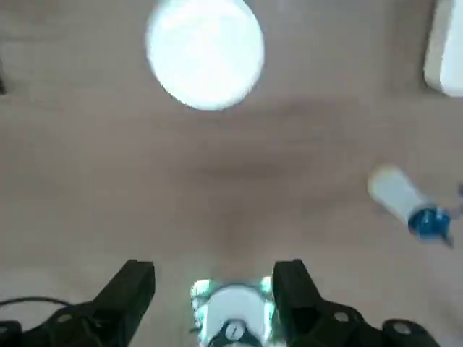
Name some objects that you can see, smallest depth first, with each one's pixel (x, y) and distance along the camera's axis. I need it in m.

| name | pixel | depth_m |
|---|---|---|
| white plastic box | [443, 62] | 0.417 |
| white bottle | [209, 55] | 0.471 |

